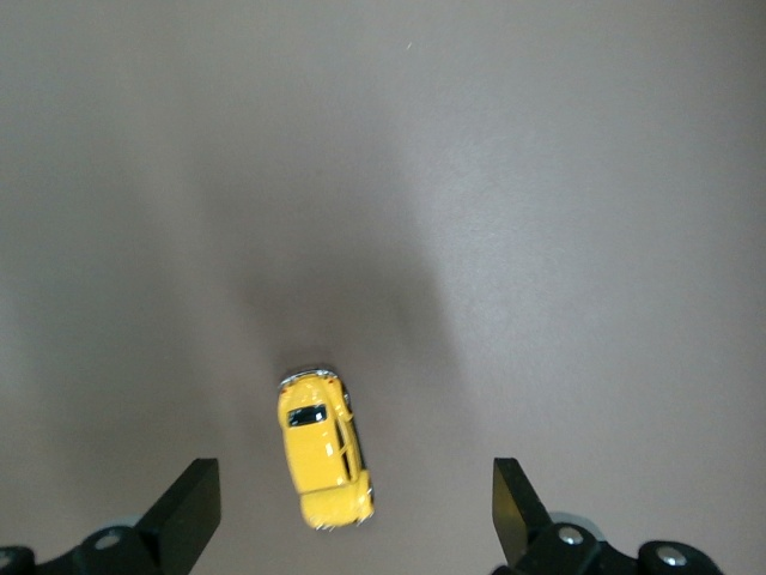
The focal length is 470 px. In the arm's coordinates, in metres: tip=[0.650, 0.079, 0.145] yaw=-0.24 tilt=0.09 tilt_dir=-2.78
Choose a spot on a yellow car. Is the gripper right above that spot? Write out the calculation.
Yellow car: pixel (328, 470)
Where the gripper would land: (388, 352)
Offset right in the image ~ -0.036 m
Offset up in the image ~ -0.066 m
Image right, in the arm's axes = (cos(yaw), sin(yaw)) = (cos(-0.24), sin(-0.24)) = (0.971, -0.238)
Image up, in the arm's axes = (-sin(yaw), cos(yaw)) = (0.238, 0.971)
Move = offset right * image right + offset up * image up = -0.036 * (0.971, -0.238) + (-0.066) * (0.238, 0.971) = (-0.051, -0.056) m
Goal = tip + move = (0.650, 0.079) + (-0.051, -0.056) = (0.599, 0.023) m
Length of the move = sqrt((-0.051)**2 + (-0.056)**2) = 0.076 m
Lined up (within 0.02 m)? 0.076 >= 0.02, so no
